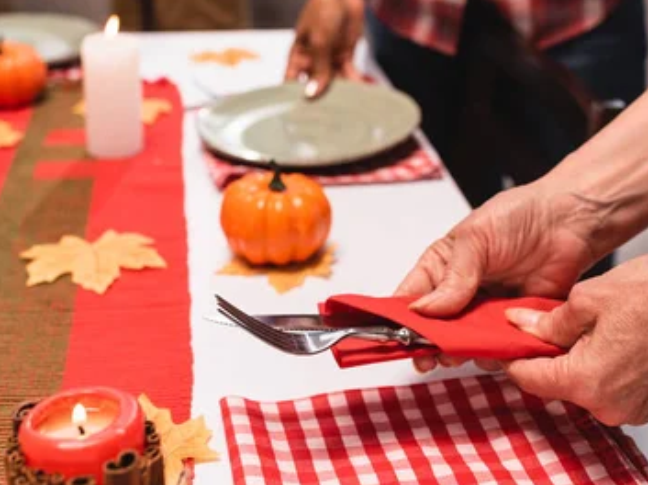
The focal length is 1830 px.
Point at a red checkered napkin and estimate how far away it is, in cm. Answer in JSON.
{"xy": [353, 173], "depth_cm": 205.8}
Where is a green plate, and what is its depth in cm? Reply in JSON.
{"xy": [309, 124], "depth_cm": 214.6}
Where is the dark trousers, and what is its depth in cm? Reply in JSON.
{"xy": [509, 94], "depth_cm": 242.0}
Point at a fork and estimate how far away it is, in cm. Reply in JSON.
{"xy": [314, 337], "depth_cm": 156.5}
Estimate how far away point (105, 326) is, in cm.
169.5
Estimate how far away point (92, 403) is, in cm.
134.4
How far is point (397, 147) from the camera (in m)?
2.118
